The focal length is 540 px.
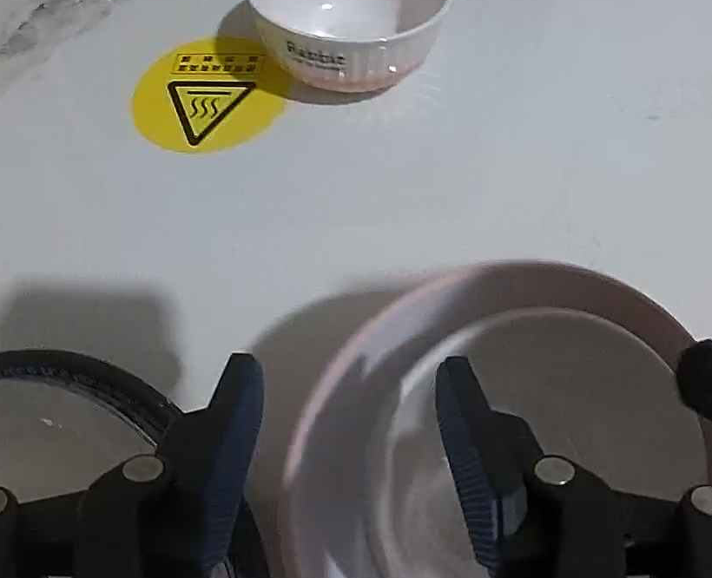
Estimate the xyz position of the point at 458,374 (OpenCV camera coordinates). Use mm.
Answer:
(23, 19, 116)

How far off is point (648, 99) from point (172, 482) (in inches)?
14.48

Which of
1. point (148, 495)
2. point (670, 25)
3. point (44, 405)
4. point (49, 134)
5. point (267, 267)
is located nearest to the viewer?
point (148, 495)

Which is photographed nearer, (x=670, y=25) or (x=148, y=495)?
(x=148, y=495)

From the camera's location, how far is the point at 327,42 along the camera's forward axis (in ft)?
0.77

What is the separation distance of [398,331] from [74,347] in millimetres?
165

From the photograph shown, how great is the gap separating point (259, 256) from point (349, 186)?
6.1cm

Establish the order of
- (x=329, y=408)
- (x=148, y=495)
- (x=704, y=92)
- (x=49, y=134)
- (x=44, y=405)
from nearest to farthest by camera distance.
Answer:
(x=148, y=495) < (x=329, y=408) < (x=44, y=405) < (x=49, y=134) < (x=704, y=92)

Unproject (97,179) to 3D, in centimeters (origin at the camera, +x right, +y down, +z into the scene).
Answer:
(-14.6, -5.9, 27.0)

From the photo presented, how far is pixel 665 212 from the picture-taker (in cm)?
27.7

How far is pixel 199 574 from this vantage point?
0.220ft

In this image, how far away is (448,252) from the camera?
0.26 m

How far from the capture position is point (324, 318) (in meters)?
0.24

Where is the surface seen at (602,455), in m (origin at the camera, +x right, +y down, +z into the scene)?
(0.087, 0.061, 0.170)

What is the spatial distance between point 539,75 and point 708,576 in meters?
0.33

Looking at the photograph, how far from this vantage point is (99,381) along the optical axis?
202mm

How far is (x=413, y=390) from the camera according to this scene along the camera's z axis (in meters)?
0.17

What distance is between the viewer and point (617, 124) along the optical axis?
0.30m

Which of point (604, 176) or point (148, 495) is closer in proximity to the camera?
point (148, 495)

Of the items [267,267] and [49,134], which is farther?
[49,134]

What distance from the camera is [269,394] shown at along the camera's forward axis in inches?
9.05

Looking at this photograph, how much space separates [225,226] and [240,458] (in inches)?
7.28

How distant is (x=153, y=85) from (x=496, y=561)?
12.57 inches
